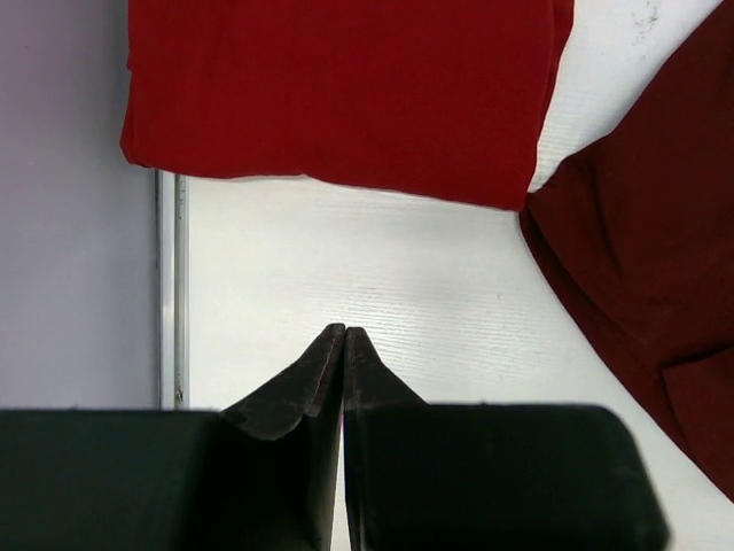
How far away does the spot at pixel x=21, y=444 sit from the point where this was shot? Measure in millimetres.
32 millimetres
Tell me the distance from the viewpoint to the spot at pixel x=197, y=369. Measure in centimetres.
34.9 centimetres
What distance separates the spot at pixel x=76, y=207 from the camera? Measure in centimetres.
29.5 centimetres
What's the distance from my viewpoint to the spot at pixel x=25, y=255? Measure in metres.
0.265 metres
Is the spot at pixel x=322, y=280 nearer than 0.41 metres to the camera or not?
yep
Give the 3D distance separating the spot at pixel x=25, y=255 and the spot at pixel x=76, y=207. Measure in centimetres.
4.7 centimetres
